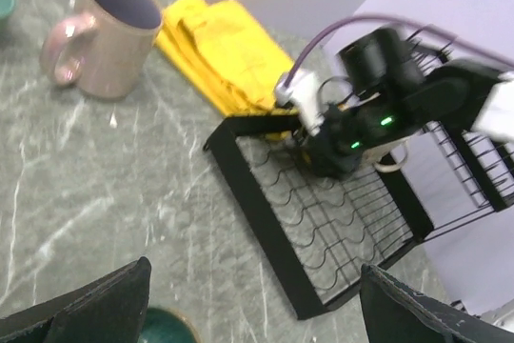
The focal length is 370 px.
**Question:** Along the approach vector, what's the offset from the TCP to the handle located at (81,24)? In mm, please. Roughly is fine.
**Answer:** 305 millimetres

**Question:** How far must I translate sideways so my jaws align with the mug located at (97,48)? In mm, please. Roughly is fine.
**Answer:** 184 millimetres left

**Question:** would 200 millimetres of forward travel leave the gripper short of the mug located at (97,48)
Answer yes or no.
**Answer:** yes

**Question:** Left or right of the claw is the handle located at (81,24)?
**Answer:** left

